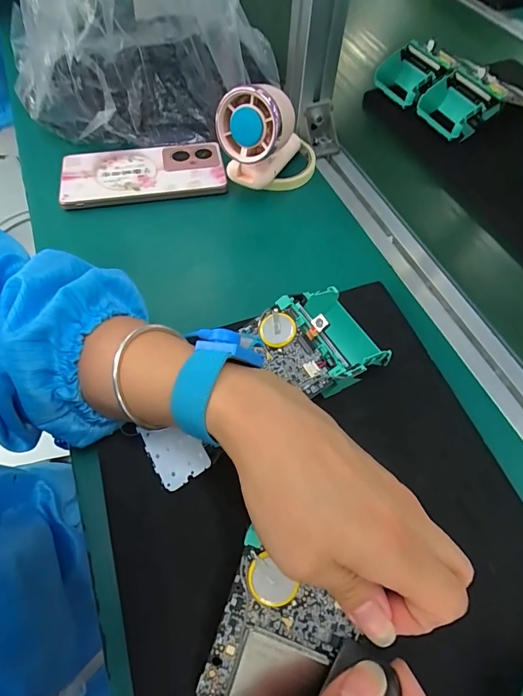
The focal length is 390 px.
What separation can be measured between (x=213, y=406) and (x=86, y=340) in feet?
0.288

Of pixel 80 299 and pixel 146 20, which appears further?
pixel 146 20

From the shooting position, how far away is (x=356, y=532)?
6.15 inches

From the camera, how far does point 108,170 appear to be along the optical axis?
0.404 metres

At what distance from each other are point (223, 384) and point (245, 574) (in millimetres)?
94

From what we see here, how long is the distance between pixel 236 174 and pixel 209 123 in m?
0.097

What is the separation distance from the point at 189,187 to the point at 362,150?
0.256 metres

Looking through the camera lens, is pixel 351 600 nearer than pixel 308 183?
Yes

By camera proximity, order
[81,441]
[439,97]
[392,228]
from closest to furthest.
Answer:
[81,441]
[392,228]
[439,97]

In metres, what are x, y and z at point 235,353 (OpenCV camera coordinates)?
(-0.013, 0.003, 0.196)

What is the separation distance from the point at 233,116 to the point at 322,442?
0.297m

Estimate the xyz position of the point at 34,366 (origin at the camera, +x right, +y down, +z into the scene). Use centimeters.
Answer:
(-11.8, 1.0, 20.4)

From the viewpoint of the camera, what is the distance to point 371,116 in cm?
51.4

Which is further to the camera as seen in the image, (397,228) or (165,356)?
(397,228)

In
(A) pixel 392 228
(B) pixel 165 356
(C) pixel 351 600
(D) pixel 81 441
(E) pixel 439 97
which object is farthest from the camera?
(E) pixel 439 97

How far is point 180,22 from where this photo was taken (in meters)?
0.431

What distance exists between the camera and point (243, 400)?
0.605ft

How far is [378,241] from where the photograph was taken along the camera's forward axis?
404 mm

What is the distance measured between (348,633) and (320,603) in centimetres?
1.7

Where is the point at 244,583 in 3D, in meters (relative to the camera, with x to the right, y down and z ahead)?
(-0.009, 0.114, 0.192)

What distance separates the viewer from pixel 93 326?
220 mm

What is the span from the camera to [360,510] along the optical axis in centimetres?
16.0

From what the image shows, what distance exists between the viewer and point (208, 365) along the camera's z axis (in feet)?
0.632
